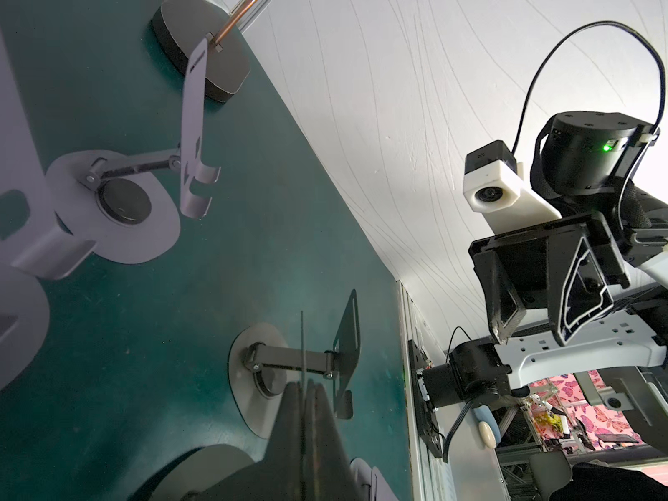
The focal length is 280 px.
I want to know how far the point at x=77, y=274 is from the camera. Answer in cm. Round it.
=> 15 centimetres.
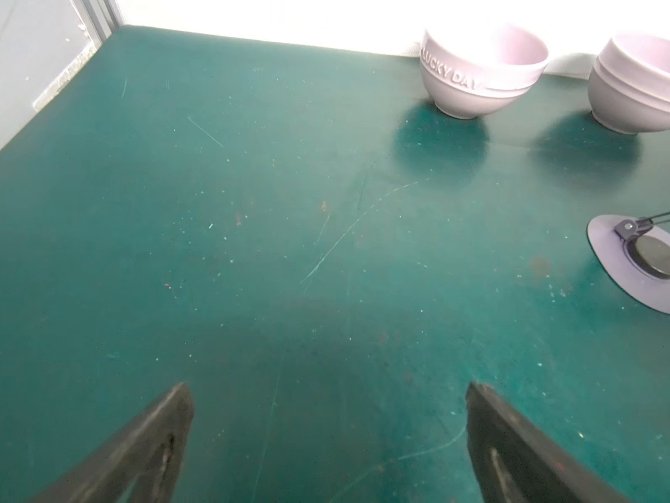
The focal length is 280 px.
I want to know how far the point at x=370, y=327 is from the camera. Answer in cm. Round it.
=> 17 centimetres.
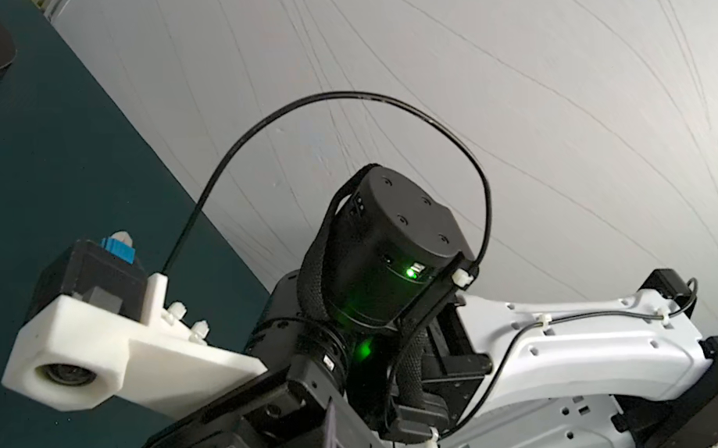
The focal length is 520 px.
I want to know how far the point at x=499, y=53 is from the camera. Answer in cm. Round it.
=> 68 centimetres.
